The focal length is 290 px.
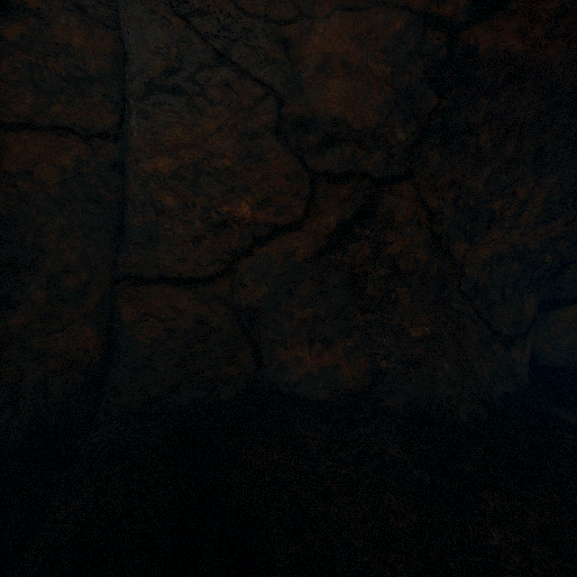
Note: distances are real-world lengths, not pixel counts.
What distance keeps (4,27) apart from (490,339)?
596 centimetres

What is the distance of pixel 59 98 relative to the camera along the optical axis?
95.9 inches

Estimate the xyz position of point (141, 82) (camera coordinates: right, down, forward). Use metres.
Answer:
(-1.32, -1.85, 2.59)

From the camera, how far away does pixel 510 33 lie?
9.21 feet

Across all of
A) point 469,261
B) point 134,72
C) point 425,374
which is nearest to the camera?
point 134,72

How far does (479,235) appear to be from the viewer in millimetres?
3988

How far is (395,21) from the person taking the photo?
2781 millimetres

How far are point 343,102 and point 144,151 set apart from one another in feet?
6.72

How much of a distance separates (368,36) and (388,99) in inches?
23.8

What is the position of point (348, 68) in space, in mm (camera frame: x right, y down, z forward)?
(602, -2215, 2898)

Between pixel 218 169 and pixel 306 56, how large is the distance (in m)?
1.37

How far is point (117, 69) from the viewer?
2.59 metres

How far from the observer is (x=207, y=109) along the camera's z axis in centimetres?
264

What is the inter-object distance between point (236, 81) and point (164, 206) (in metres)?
1.31

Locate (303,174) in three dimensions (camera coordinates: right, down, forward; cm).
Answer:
(15, -116, 294)

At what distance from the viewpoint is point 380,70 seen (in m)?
2.98

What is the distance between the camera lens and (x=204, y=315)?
2.81 m

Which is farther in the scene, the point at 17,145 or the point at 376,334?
the point at 376,334

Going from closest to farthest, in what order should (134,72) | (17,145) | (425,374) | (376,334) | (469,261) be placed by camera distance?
(17,145)
(134,72)
(425,374)
(376,334)
(469,261)

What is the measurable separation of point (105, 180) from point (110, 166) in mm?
141

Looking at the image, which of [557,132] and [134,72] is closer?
[134,72]

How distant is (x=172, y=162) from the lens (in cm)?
270

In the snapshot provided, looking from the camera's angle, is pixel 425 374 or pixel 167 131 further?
pixel 425 374
